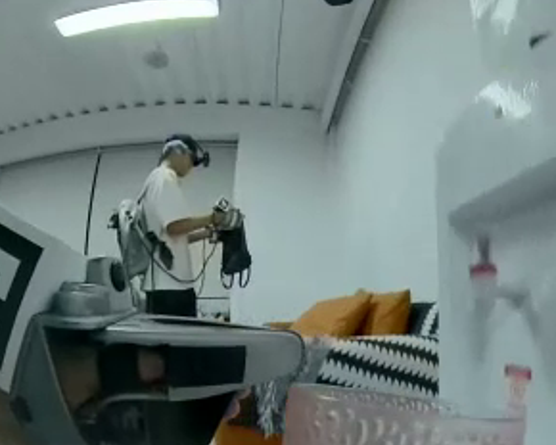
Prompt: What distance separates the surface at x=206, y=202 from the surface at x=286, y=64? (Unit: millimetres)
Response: 1572 mm

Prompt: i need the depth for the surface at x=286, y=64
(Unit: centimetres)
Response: 282.1 cm

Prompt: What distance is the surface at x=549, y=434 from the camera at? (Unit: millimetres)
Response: 111 mm

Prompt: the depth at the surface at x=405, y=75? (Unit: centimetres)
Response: 133.8 cm

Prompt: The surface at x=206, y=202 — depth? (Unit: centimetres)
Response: 339.9 cm

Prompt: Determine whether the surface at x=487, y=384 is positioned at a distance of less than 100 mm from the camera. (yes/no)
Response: no

